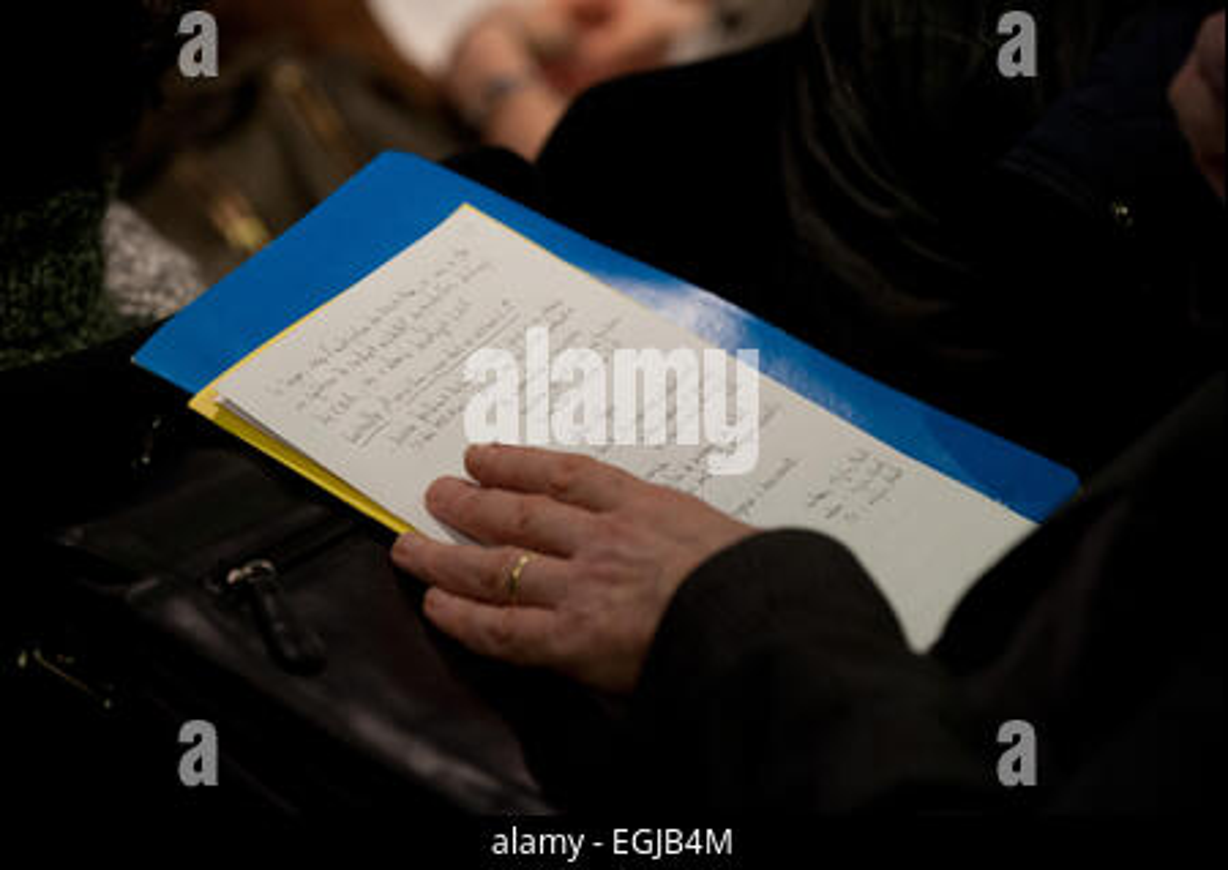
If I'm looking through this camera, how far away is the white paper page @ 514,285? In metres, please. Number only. 0.602
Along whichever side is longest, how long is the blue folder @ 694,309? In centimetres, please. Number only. 30.1
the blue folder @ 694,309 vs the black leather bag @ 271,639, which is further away blue folder
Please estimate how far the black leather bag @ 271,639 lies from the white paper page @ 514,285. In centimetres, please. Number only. 16.2
